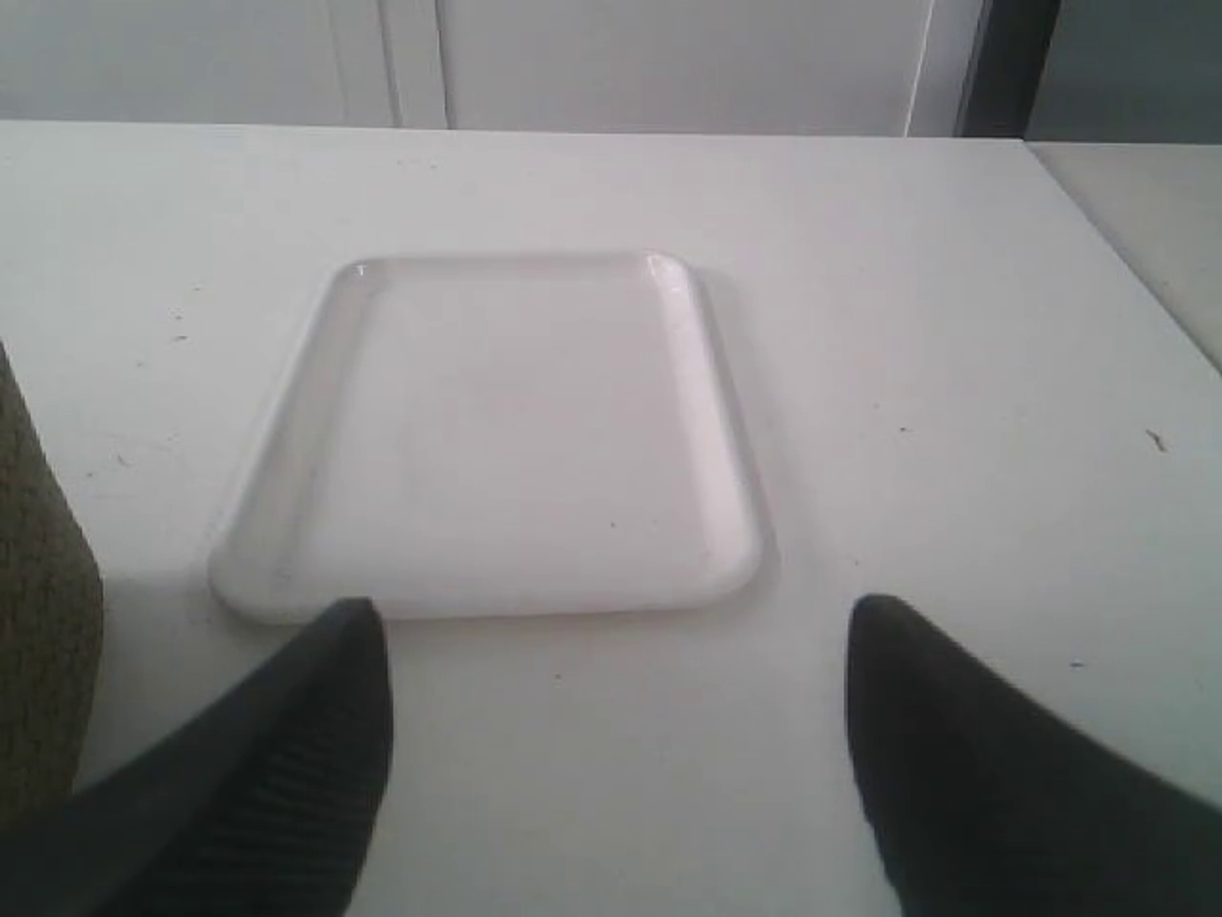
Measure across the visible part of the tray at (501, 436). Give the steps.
Physical size ≈ 19.5 cm
Opposite edges: (263, 444), (735, 428)
Apparent size = √((735 − 263)² + (444 − 428)²) = 472 px
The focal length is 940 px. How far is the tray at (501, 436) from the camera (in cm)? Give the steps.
Distance = focal length × physical size / apparent size = 940 × 19.5 / 472 = 38.8 cm
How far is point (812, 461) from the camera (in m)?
0.387
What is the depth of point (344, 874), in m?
0.104
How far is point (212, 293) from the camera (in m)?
0.494
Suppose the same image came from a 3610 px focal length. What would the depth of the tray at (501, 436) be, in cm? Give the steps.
Distance = focal length × physical size / apparent size = 3610 × 19.5 / 472 = 149.1 cm
